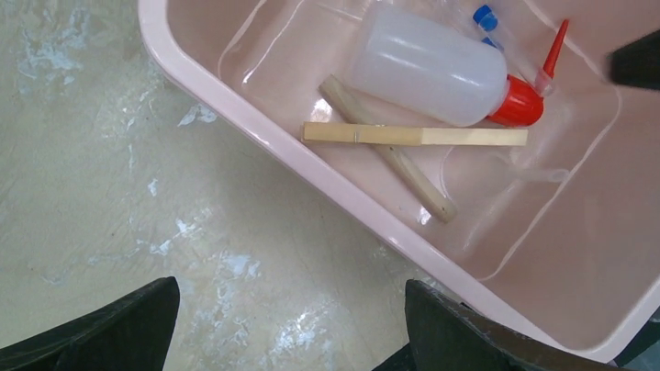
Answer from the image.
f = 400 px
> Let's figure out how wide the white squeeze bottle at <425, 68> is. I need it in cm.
5.8 cm
